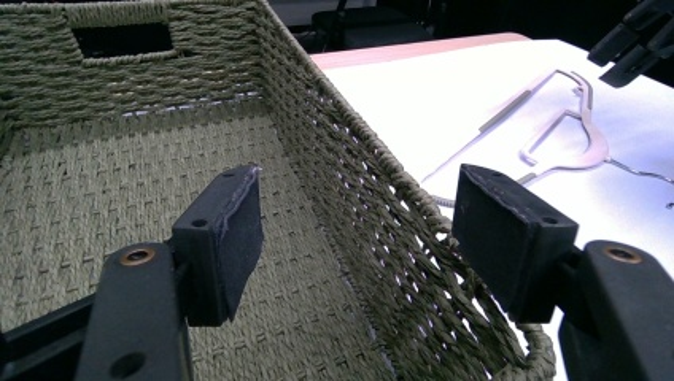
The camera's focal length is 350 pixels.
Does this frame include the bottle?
No.
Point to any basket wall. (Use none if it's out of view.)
334,159
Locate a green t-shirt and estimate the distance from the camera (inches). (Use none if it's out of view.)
none
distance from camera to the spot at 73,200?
11.1 inches.
